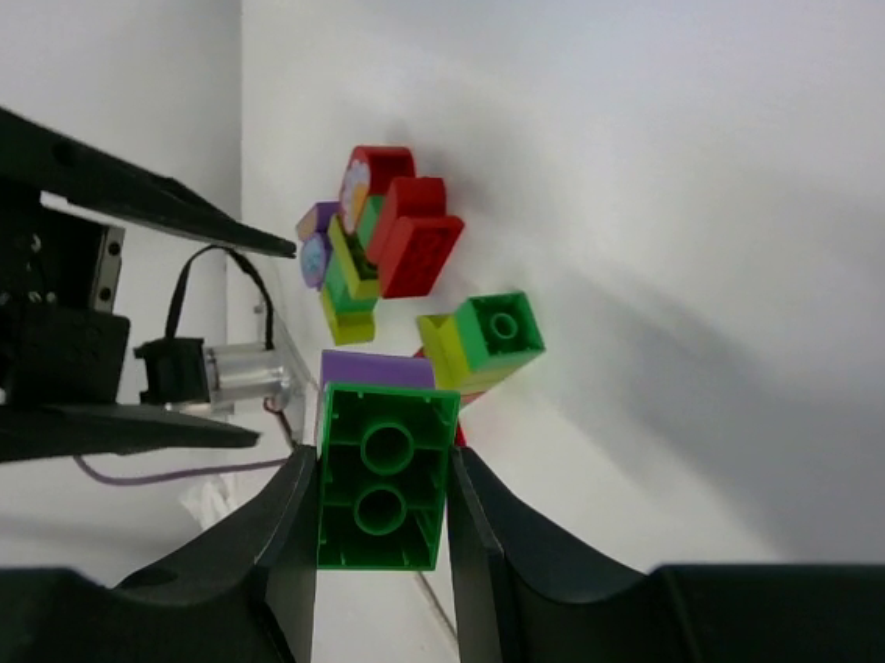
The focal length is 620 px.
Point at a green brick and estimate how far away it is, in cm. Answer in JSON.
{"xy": [386, 478], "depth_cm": 15.0}
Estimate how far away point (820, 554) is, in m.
0.183
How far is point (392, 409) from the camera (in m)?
0.147
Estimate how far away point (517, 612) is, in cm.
7.0
